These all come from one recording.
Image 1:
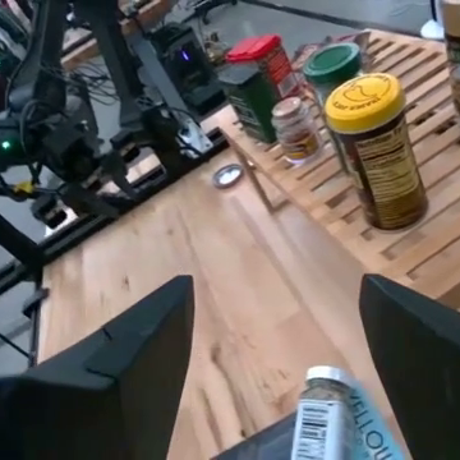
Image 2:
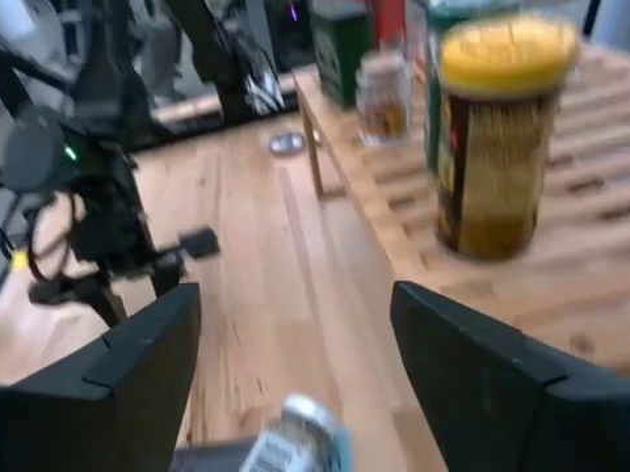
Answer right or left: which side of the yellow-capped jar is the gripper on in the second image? left
